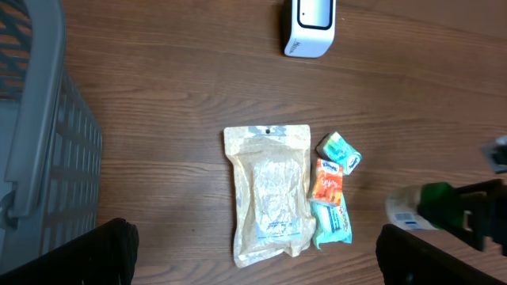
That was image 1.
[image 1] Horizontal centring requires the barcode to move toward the left.
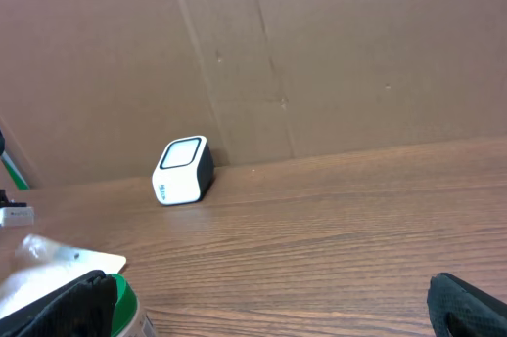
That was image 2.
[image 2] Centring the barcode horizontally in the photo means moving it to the right.
